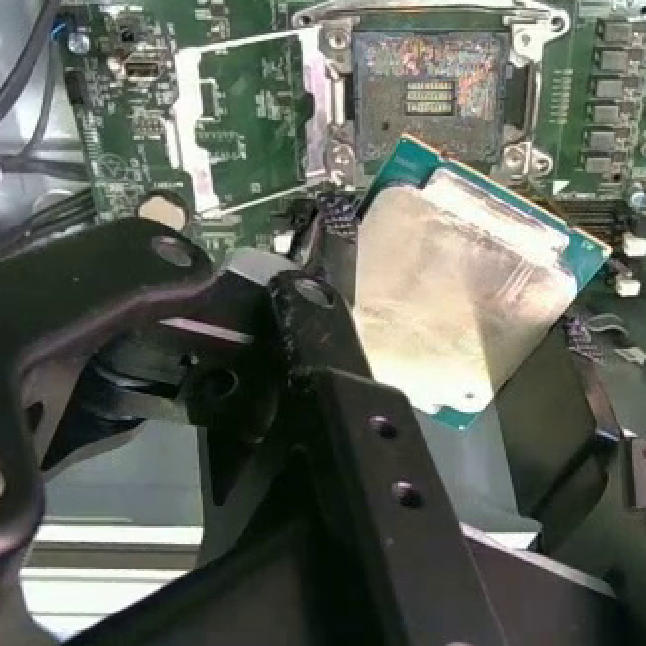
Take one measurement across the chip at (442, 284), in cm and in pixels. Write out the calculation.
Real span ≈ 3.9 cm
Opposite edges: (359, 235), (537, 341)
Apparent span = √((537 - 359)² + (341 - 235)²) = 207 px
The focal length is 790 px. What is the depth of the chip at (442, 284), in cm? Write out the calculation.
Distance = focal length · real span / apparent span = 790 · 3.9 / 207 = 14.9 cm
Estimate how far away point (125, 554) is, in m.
0.24
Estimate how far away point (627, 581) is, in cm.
9.0
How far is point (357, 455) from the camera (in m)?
0.08
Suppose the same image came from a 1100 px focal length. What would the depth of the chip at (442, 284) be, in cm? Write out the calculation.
Distance = focal length · real span / apparent span = 1100 · 3.9 / 207 = 20.7 cm
